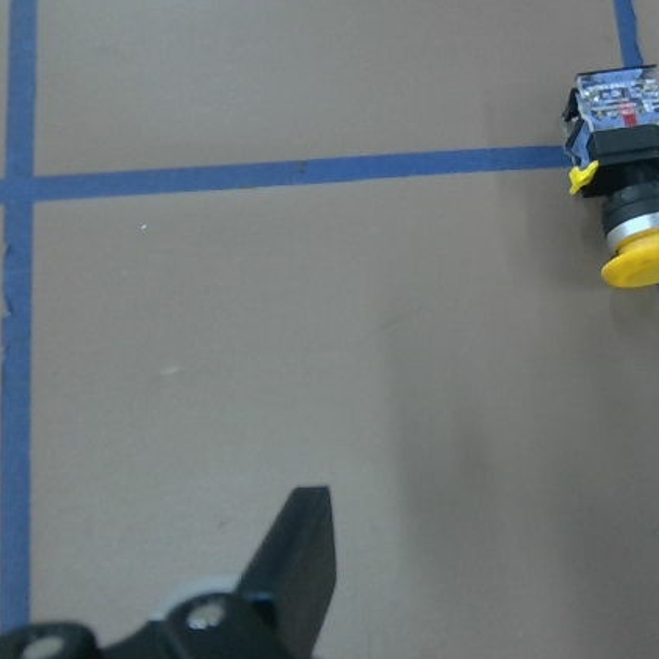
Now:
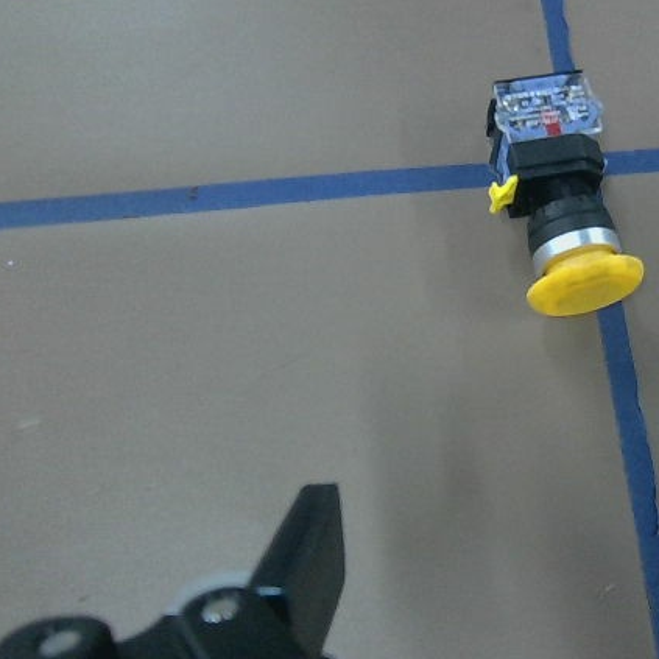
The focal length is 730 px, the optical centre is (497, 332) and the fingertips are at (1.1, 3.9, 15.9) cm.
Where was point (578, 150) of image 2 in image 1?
[652, 140]
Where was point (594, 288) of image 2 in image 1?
out of view
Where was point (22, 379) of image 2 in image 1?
[161, 331]
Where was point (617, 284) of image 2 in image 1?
out of view
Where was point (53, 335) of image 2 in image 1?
[185, 293]
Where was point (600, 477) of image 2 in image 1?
[658, 431]
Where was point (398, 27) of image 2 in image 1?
[481, 14]
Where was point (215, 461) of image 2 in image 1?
[329, 409]
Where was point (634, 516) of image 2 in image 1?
out of view
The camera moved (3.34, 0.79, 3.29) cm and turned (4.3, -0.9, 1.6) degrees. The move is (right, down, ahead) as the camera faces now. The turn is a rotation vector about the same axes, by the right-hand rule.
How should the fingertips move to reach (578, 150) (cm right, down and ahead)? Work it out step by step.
Match in image 1: (652, 140)
Lens distortion: small
Without the rotation = (652, 140) rotated by (-4.3, 0.9, -1.6) degrees = (657, 193)
Shift in x = 657 - 578 = 79 px
Pixels from centre = 657 - 497 = 160 px
Depth = (focal length × move right - pixels from centre × move ahead) / shift = (730 × 3.34 - 160 × 3.29) / 79 = (2438.2 - 526.4) / 79 = 1911.8 / 79 = 24.2 cm
Right of the camera = (x - centre x) × depth / focal length = (578 - 497) × 24.2 / 730 = 2.7 cm
Down from the camera = (y - centre y) × depth / focal length = (150 - 332) × 24.2 / 730 = -6.0 cm
From the fingertips = (right, down, depth) - fingertips = (2.7, -6.0, 24.2) - (1.1, 3.9, 15.9) = (1.6, -9.9, 8.3) cm
Between the fingers? no
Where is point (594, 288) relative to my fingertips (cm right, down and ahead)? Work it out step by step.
Match in image 1: out of view, so can't triangulate
Depth by eye ≈ 23.3 cm
Right of the camera = (x - centre x) × depth / focal length = (594 - 497) × 23.3 / 730 = 3.1 cm
Down from the camera = (y - centre y) × depth / focal length = (288 - 332) × 23.3 / 730 = -1.4 cm
From the fingertips = (right, down, depth) - fingertips = (3.1, -1.4, 23.3) - (1.1, 3.9, 15.9) = (2.0, -5.3, 7.4) cm
Between the fingers? no
